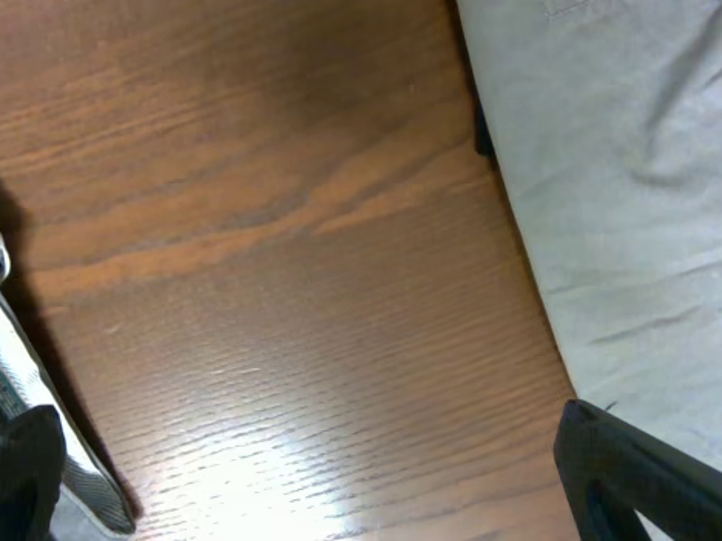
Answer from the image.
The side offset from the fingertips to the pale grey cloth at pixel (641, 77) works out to 6.0 inches right.
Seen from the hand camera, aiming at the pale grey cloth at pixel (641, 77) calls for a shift up.
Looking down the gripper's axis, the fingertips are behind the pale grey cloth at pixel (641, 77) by 6.7 inches.
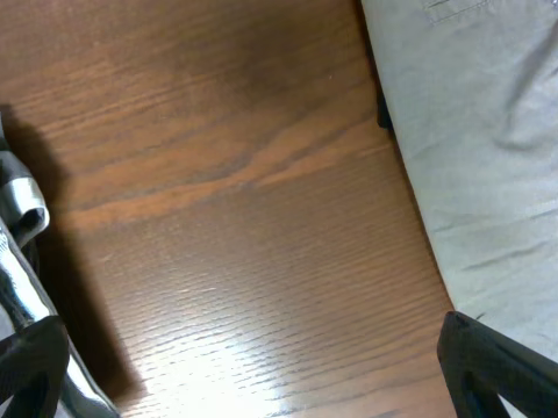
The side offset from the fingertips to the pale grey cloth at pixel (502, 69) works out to 6.0 inches right.
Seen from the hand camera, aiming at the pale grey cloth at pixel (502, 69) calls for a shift up.
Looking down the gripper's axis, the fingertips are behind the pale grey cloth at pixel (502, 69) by 6.7 inches.
